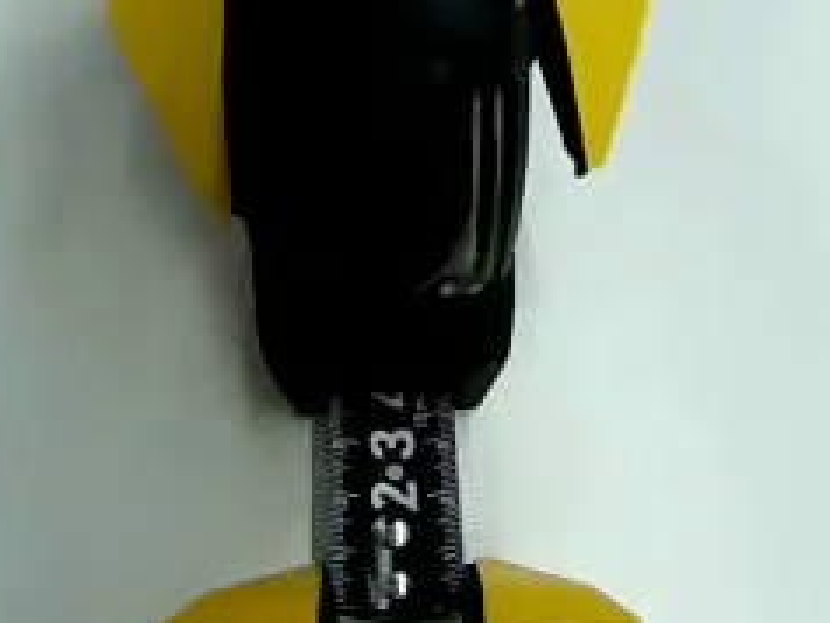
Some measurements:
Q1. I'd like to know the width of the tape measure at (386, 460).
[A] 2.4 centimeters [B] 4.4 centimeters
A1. [A] 2.4 centimeters

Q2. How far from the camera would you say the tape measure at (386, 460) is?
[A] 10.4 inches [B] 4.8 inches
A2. [B] 4.8 inches

